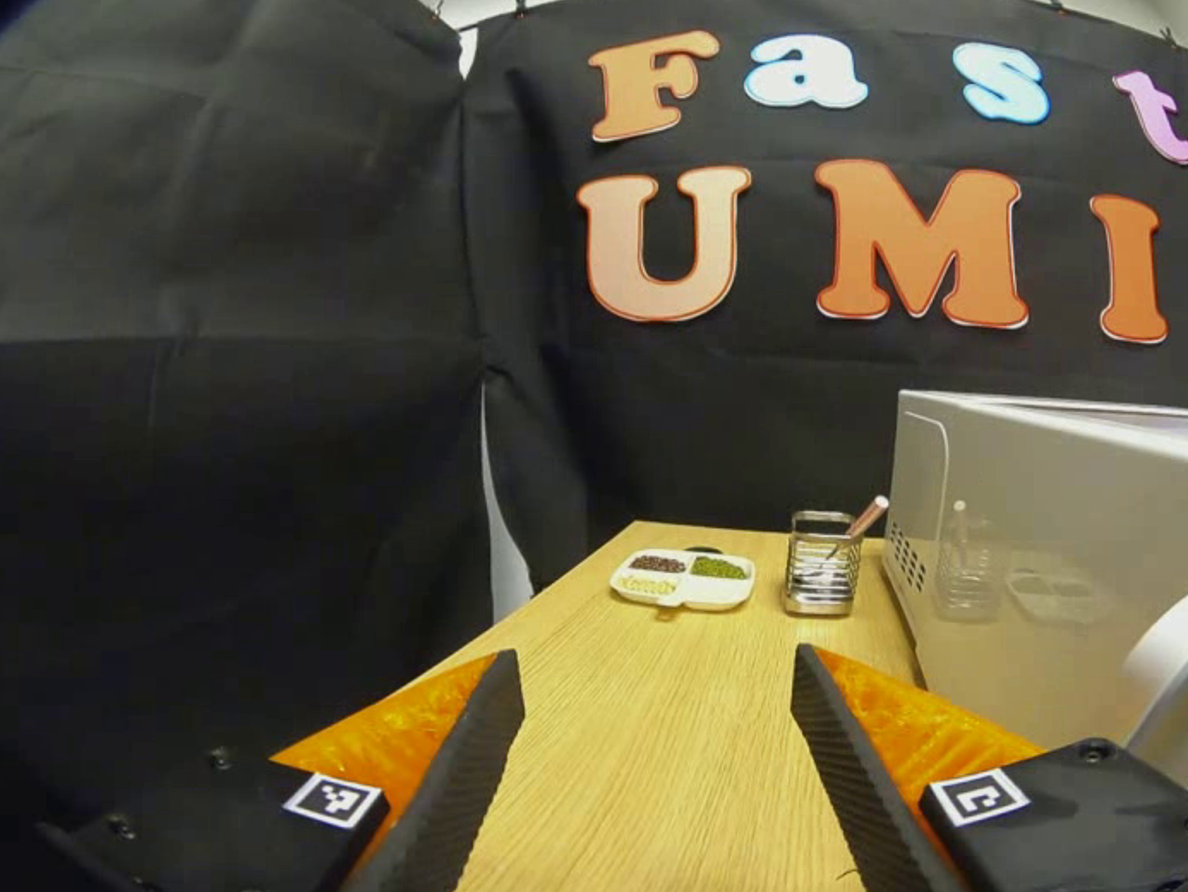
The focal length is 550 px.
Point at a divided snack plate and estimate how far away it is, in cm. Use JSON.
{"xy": [691, 590], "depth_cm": 58.8}
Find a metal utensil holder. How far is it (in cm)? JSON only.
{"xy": [822, 548], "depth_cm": 55.6}
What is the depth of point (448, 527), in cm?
92.0
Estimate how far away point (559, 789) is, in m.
0.258
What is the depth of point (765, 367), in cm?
91.1
